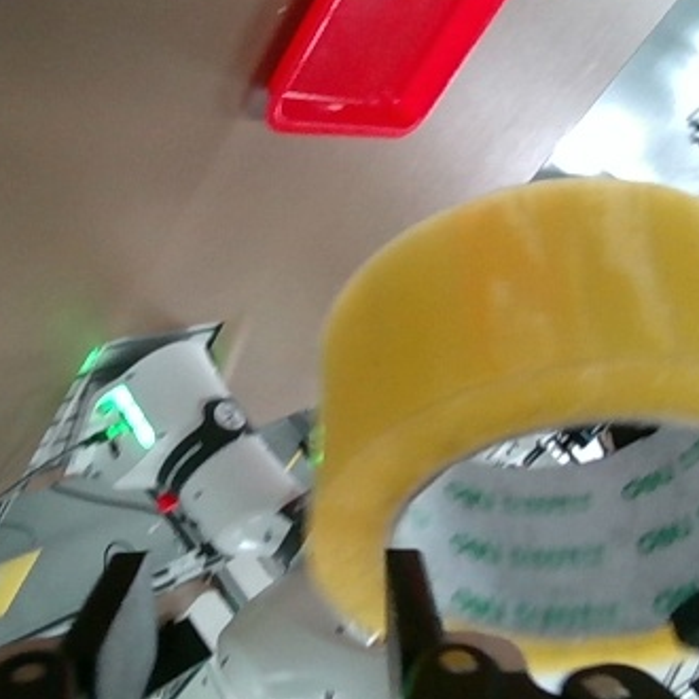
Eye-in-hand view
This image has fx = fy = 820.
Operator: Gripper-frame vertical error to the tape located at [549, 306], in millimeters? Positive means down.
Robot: -55
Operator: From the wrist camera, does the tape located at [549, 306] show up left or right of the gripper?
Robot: right
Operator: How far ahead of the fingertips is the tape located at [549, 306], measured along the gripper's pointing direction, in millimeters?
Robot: 25
